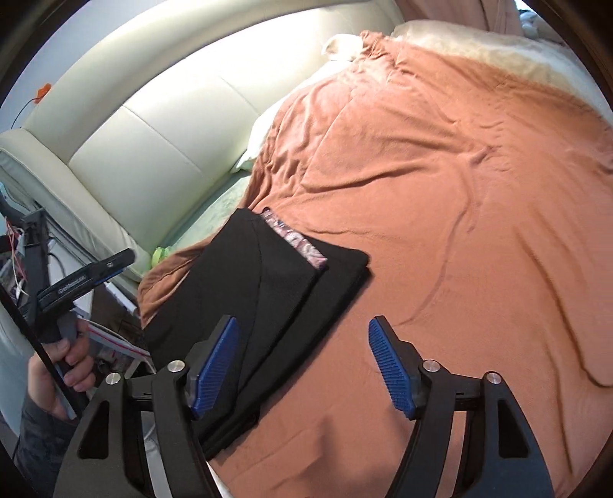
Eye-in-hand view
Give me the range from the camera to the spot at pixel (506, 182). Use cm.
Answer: 30.1 cm
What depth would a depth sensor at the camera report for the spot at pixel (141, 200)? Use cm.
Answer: 56.2 cm
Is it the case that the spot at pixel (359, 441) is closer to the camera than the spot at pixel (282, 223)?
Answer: yes
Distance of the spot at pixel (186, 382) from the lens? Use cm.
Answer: 7.0 cm
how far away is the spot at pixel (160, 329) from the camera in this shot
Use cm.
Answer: 36.8 cm
